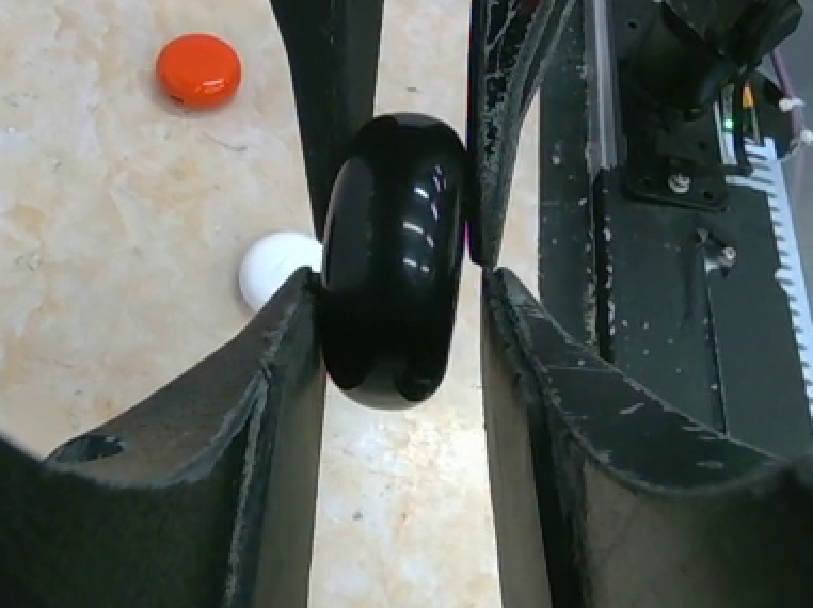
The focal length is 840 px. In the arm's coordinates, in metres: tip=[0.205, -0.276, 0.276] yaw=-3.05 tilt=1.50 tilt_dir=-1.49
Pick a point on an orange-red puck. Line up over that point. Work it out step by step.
Orange-red puck: pixel (199, 65)
Where the gripper would land: (406, 289)
Gap right in the picture ≈ -0.089 m
Gap up in the picture ≈ 0.265 m
Picture right, in the arm's axes = (cos(yaw), sin(yaw)) = (cos(-3.05), sin(-3.05)) = (-0.996, -0.091)
Picture up, in the arm's axes = (-sin(yaw), cos(yaw)) = (0.091, -0.996)
Move = gap right × picture right + gap up × picture up = -0.089 × (-0.996, -0.091) + 0.265 × (0.091, -0.996) = (0.113, -0.256) m
Goal = tip + move = (0.205, -0.276) + (0.113, -0.256) = (0.318, -0.532) m
Length of the move = √(0.113² + (-0.256)²) = 0.280 m
Lined up to begin with (within 0.02 m)? 0.280 ≥ 0.02, so no
